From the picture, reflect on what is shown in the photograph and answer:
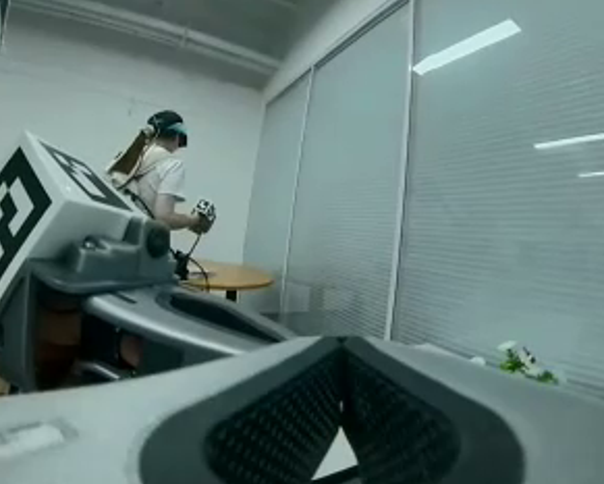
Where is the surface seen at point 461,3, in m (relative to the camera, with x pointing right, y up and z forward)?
(0.686, 1.026, 0.997)

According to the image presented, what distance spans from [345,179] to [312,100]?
35.43 inches

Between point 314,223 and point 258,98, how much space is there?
82.71 inches

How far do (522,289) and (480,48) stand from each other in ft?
2.992

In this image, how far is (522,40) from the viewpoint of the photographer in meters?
0.776

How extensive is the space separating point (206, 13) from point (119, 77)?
119.2cm

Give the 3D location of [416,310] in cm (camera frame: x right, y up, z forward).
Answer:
(44.5, -28.3, 120.4)

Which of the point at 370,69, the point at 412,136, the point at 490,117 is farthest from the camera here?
the point at 370,69

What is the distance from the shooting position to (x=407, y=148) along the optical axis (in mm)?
1295

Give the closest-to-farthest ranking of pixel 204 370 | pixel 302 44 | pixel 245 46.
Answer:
pixel 204 370
pixel 302 44
pixel 245 46

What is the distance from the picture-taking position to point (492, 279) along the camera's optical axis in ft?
2.988

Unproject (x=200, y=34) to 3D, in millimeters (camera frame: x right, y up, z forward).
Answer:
(-1070, 1989, 2623)

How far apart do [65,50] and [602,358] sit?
4528mm

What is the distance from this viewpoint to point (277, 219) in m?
2.573

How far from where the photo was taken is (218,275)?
215.9 centimetres

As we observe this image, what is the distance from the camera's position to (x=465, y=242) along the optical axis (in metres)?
1.015

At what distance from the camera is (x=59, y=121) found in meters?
2.685

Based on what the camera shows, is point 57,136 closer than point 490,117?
No

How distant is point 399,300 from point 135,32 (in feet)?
10.781

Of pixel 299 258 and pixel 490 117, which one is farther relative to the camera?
pixel 299 258

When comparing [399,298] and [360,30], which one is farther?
[360,30]

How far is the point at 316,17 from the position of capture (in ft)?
7.635

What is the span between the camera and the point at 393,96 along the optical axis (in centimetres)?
139.7
